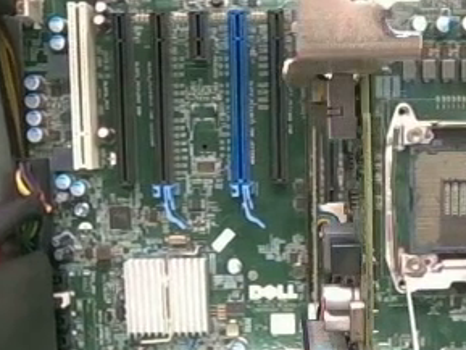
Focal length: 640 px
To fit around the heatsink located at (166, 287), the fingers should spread 4.4 cm.
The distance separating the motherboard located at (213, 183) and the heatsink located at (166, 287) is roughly 6.1 cm.
